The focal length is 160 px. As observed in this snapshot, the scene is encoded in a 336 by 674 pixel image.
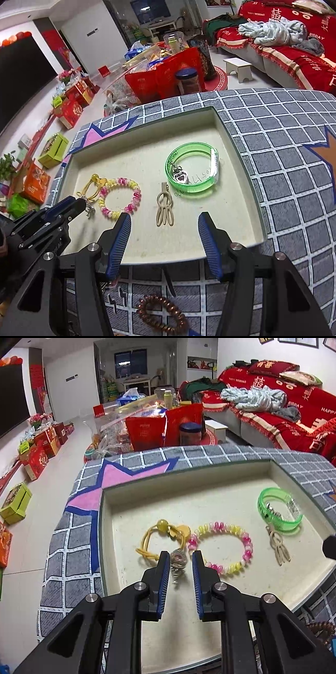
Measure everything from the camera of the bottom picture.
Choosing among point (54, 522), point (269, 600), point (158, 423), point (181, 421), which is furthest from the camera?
point (54, 522)

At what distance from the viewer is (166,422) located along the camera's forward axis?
1.767 feet

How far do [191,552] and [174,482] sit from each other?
0.101 meters

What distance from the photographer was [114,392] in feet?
13.935

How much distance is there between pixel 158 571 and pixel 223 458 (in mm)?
283

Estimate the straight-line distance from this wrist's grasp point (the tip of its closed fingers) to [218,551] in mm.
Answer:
57

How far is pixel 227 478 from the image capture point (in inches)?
9.40

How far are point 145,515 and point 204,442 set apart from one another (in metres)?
0.716

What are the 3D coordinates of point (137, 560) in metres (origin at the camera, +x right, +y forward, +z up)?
(-0.034, 0.164, -0.059)

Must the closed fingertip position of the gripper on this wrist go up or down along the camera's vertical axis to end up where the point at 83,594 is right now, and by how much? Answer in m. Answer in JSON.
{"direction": "down", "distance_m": 0.052}

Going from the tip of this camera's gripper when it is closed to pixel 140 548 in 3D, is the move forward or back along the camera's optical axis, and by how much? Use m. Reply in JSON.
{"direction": "forward", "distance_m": 0.045}

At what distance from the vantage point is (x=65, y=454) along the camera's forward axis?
1776 millimetres

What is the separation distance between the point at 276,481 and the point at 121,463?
0.987ft

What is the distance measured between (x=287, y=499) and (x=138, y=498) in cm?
22.8

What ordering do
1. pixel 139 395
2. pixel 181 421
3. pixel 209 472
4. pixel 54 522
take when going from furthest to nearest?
pixel 54 522 → pixel 139 395 → pixel 181 421 → pixel 209 472

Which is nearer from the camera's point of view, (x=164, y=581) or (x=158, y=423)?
(x=164, y=581)

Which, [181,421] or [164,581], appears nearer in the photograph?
[164,581]

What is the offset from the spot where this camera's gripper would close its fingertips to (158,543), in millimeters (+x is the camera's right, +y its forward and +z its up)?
(-22, 48, 0)

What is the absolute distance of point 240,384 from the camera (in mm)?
1689

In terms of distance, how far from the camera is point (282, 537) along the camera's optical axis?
0.166m

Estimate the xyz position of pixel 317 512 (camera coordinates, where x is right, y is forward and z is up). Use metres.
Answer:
(0.225, 0.162, -0.005)

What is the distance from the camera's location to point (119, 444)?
64.7 cm

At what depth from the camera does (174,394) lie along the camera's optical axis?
844 mm

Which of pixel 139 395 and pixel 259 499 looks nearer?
pixel 259 499

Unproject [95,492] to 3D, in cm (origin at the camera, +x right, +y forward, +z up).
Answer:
(-12.2, 25.0, 2.4)

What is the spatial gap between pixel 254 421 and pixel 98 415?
117.5cm

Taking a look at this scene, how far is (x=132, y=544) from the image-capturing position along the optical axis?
0.179 metres
